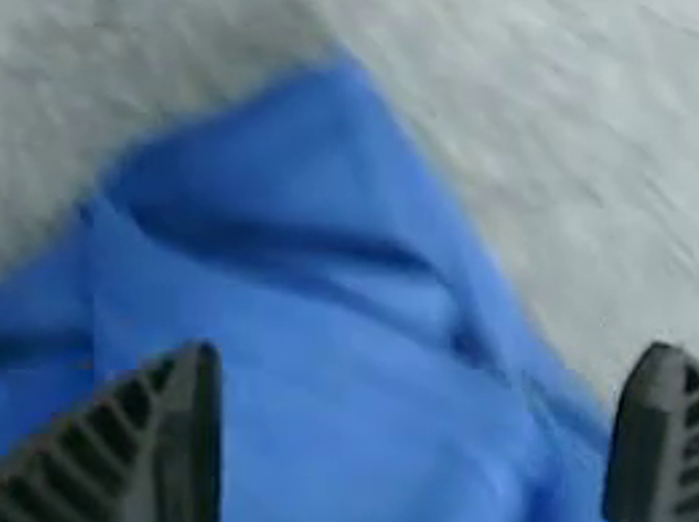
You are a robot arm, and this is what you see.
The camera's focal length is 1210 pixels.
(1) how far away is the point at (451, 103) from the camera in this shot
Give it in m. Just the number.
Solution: 0.309
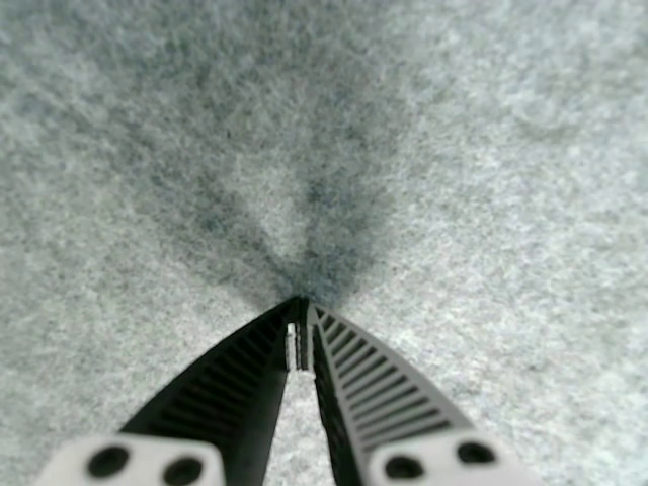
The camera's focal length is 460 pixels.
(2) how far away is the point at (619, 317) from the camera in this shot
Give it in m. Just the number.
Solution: 0.139
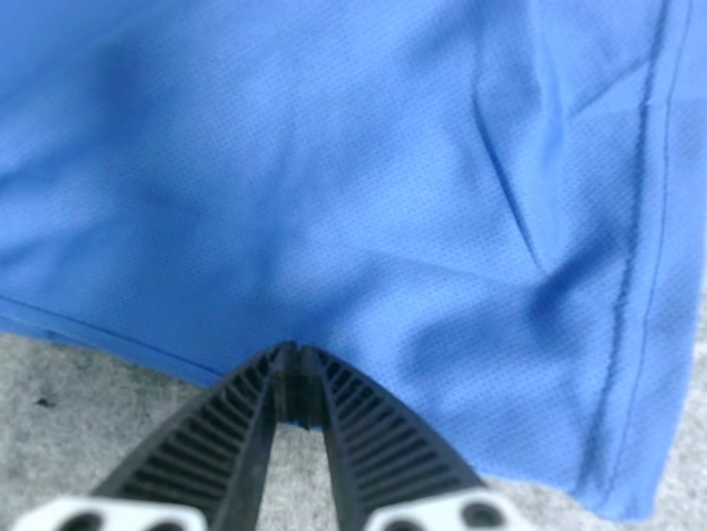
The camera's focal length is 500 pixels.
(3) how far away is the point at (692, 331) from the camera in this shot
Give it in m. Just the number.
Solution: 0.139
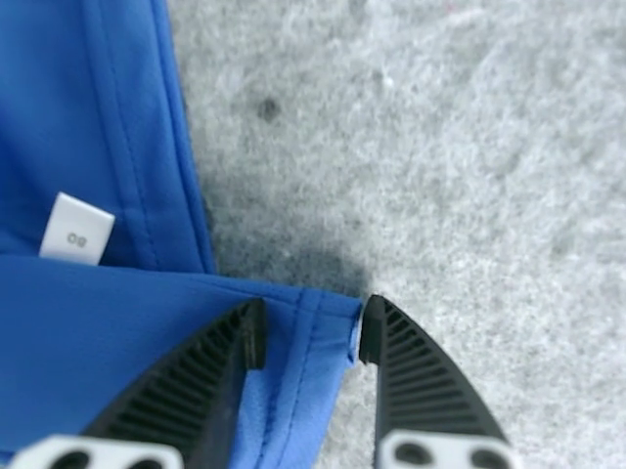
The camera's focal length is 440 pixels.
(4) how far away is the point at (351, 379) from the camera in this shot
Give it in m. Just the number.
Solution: 0.150
